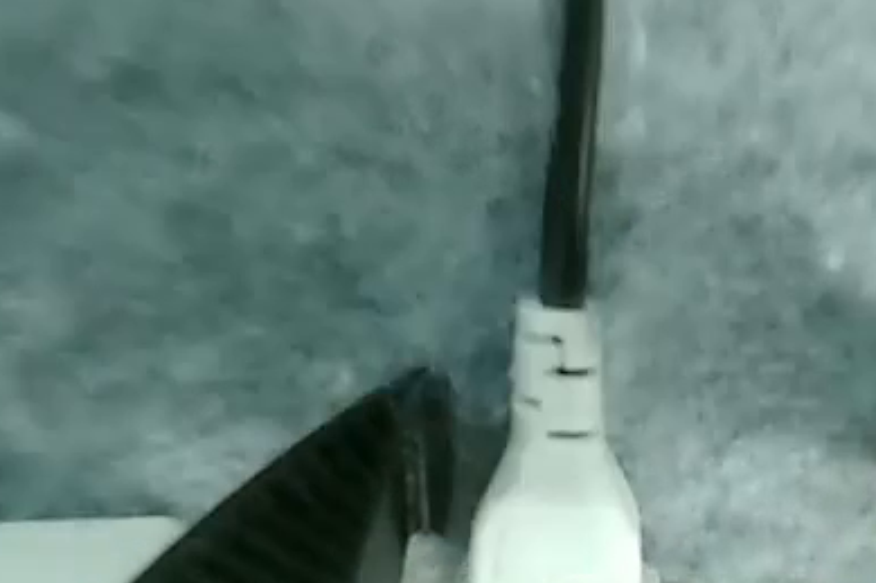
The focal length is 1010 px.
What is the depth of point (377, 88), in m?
0.111
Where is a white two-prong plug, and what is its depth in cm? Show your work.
Location: (559, 579)
Endpoints: (479, 507), (640, 542)
Apparent size = √((640 − 479)² + (542 − 507)²) = 165 px
Actual size ≈ 1.8 cm
Depth = focal length × actual size ÷ apparent size = 1010 × 1.8 ÷ 165 = 11.0 cm
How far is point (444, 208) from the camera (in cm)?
11.4
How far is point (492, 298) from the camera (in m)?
0.116
